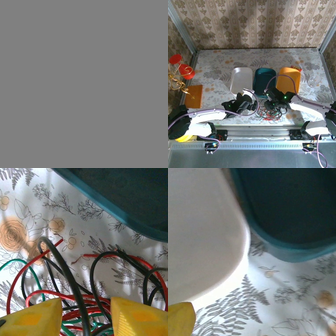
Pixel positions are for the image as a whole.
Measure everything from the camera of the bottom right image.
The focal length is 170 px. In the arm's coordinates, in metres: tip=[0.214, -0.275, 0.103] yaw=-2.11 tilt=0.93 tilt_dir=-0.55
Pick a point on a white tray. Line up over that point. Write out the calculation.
White tray: at (178, 229)
Where the gripper would land: (278, 320)
Error right in the image ≈ -0.126 m
Error up in the image ≈ 0.108 m
Image right, in the arm's axes = (cos(yaw), sin(yaw)) = (cos(-2.11), sin(-2.11)) = (-0.513, -0.858)
Image up, in the arm's axes = (-sin(yaw), cos(yaw)) = (0.858, -0.513)
Move = error right · image right + error up · image up = -0.126 · (-0.513, -0.858) + 0.108 · (0.858, -0.513) = (0.157, 0.053) m
New position = tip + move = (0.214, -0.275) + (0.157, 0.053) = (0.371, -0.222) m
Distance to move = √(0.157² + 0.053²) = 0.166 m
Lined up to begin with (within 0.02 m)? 0.166 ≥ 0.02, so no
